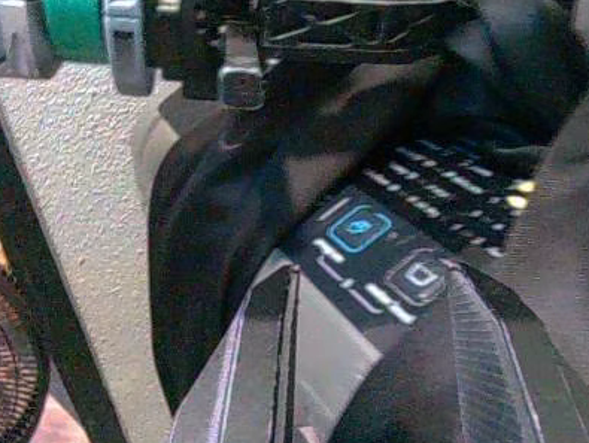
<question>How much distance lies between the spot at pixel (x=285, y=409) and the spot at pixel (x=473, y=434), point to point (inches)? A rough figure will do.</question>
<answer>1 inch</answer>
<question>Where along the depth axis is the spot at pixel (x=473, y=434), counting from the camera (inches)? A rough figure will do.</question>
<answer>3 inches</answer>
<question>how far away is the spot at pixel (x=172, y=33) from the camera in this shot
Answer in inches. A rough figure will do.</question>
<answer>7 inches</answer>
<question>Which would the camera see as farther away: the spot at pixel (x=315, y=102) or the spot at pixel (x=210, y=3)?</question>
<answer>the spot at pixel (x=315, y=102)</answer>
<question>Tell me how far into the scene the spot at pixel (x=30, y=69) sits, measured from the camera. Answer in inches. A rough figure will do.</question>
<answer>7 inches</answer>
